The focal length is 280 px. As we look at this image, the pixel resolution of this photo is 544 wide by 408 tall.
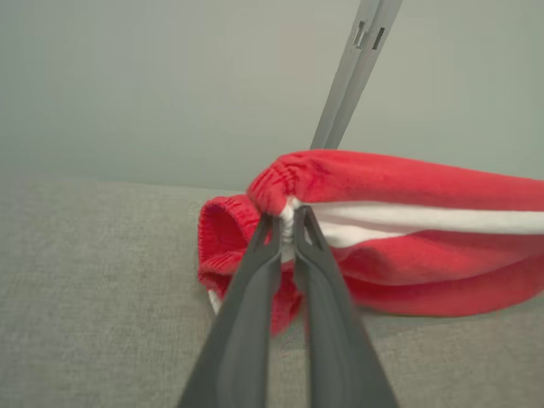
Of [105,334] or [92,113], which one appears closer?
[105,334]

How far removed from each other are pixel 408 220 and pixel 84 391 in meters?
0.17

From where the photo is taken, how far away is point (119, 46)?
402mm

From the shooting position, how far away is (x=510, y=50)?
46.1 centimetres

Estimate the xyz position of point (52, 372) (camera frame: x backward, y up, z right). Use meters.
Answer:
(-0.135, -0.082, -0.106)

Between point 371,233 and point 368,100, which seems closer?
point 371,233

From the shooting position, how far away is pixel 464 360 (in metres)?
0.19

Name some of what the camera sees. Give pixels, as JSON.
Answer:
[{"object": "garment", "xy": [425, 260]}]

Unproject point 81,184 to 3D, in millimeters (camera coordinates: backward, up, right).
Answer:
(-243, 17, -165)

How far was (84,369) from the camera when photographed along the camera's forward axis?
13.9 centimetres

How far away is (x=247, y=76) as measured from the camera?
0.45 metres

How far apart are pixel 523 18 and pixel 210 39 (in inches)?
20.44

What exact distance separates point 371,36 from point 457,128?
29.1cm

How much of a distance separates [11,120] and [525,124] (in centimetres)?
99.5

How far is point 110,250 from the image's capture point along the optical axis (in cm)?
19.4

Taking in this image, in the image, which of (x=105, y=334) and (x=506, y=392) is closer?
(x=105, y=334)

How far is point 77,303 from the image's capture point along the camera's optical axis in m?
0.16

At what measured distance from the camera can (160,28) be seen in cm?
39.2
